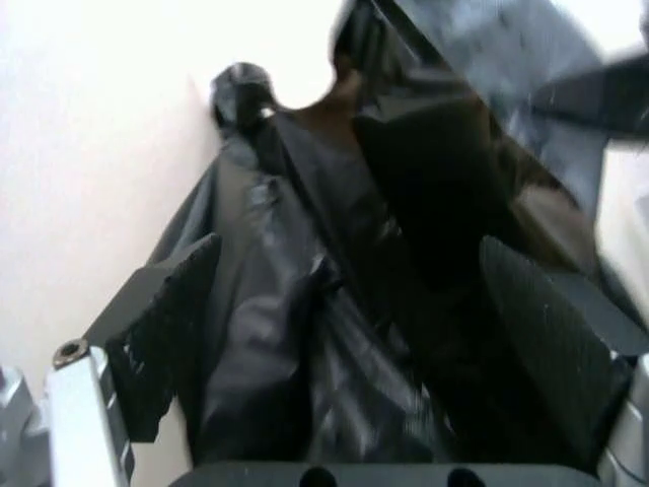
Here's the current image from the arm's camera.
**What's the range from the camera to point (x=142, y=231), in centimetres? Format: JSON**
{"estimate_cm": 25.4}

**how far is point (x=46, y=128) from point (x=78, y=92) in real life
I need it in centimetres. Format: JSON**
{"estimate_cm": 3.1}

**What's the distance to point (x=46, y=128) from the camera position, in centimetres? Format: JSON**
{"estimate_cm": 23.7}

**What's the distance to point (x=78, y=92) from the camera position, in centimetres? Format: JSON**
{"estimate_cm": 25.3}

